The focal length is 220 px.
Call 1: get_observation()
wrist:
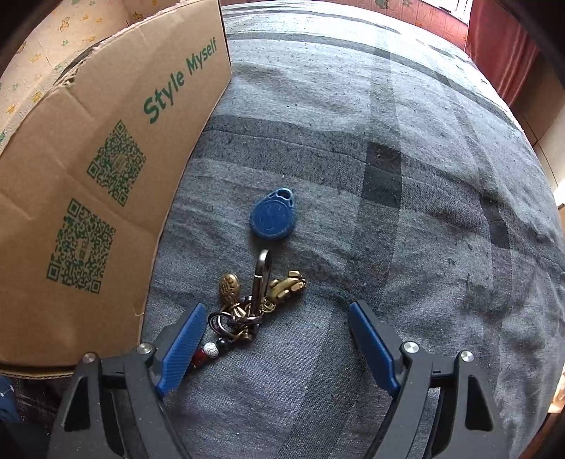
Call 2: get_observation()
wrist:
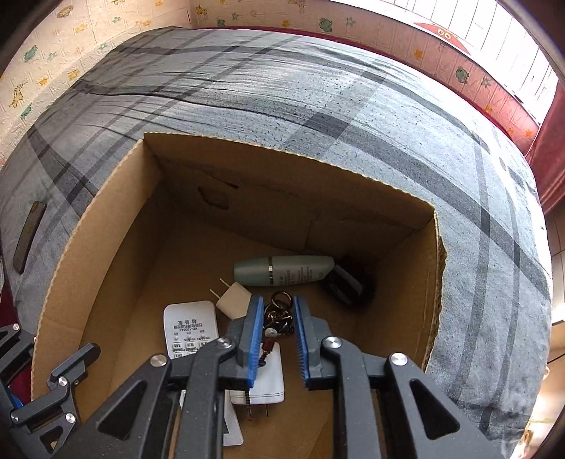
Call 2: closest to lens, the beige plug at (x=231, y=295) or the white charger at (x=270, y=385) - The white charger.
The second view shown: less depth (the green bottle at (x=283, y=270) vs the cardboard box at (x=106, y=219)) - The cardboard box.
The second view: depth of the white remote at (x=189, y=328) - 0.15m.
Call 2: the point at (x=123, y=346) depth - 0.16m.
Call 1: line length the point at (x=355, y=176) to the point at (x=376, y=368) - 0.11m.
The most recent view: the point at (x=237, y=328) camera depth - 0.09m.
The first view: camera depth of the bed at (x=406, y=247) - 0.11m.
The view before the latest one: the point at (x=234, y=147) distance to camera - 0.15m.
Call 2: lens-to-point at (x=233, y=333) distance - 0.09m.
